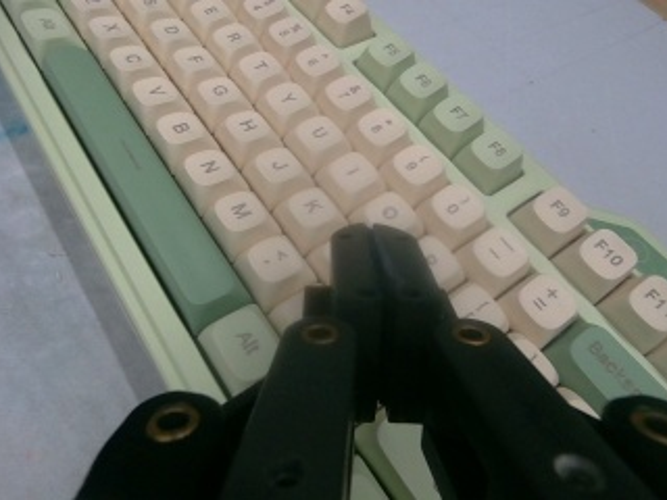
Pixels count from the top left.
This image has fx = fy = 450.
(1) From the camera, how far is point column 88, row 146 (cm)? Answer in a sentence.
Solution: Looking through the camera, point column 88, row 146 is about 14.3 cm away.
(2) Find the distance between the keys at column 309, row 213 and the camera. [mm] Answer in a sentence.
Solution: From the lens, the keys at column 309, row 213 is about 135 mm away.
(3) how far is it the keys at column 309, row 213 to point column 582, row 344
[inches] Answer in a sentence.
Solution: In the real scene, the keys at column 309, row 213 and point column 582, row 344 are separated by 3.3 in, point to point.
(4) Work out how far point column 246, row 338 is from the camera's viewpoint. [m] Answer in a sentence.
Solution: Point column 246, row 338 sits 0.114 m from the camera.
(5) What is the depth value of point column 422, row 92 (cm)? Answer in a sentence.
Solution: The z-distance from the camera to point column 422, row 92 is 16.2 cm.
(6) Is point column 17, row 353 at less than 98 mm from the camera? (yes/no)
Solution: No.
